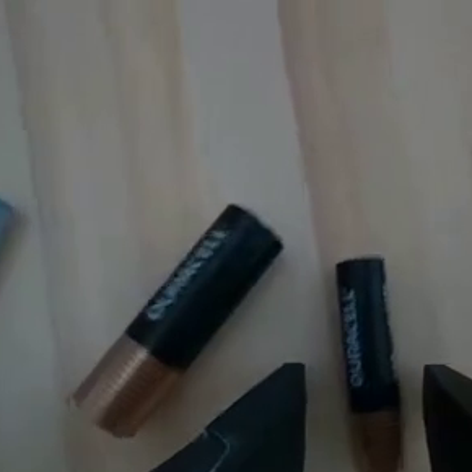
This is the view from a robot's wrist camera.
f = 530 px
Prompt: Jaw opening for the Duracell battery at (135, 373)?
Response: 1.3 centimeters

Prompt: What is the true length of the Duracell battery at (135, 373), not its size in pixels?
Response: 4.8 centimeters

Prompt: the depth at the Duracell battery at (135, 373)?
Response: 9.7 centimeters

